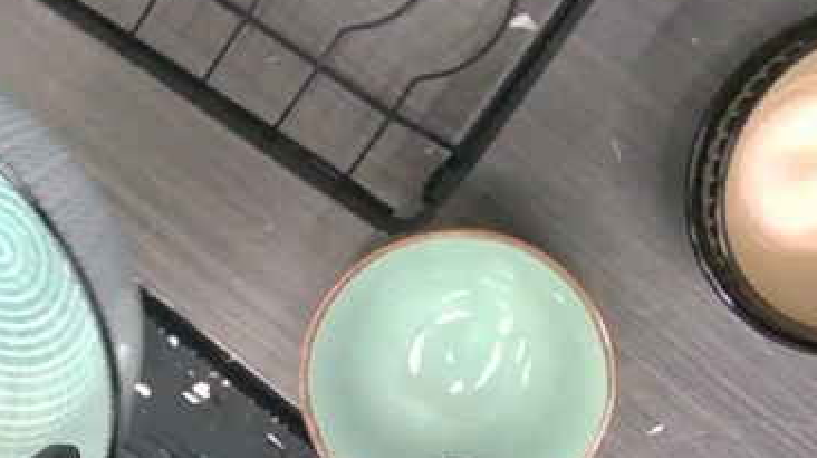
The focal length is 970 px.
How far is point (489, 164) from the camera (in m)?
0.409
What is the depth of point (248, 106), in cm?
41.9
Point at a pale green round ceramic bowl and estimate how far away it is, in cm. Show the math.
Location: (456, 354)
Opposite edges: (301, 394), (610, 349)
Size in pixels = sqrt((610 - 301)**2 + (394 - 349)**2) = 312 px
Physical size ~ 11.9 cm
Depth = focal length * physical size / size in pixels = 970 * 11.9 / 312 = 37.0 cm
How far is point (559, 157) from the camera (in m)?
0.404
